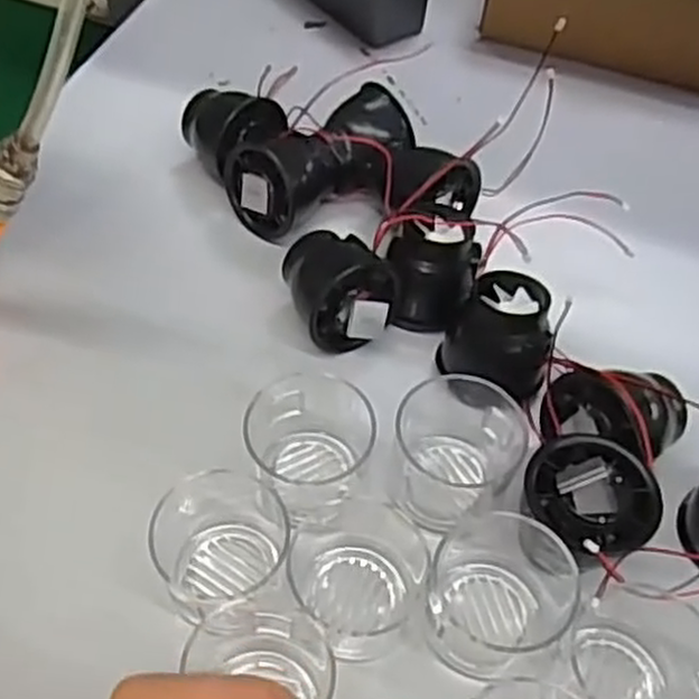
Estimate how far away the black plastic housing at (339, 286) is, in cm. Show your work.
Opposite edges: (333, 232), (334, 354)
Real size ≈ 6.8 cm
Apparent size = √((334 - 333)² + (354 - 232)²) = 122 px
Focal length ≈ 840 px
Distance from the camera = focal length · real size / apparent size = 840 · 6.8 / 122 = 46.8 cm
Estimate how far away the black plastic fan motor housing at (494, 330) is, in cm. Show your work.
Opposite edges: (523, 273), (481, 379)
Real size ≈ 6.0 cm
Apparent size = √((523 - 481)² + (379 - 273)²) = 114 px
Distance from the camera = focal length · real size / apparent size = 840 · 6.0 / 114 = 44.2 cm
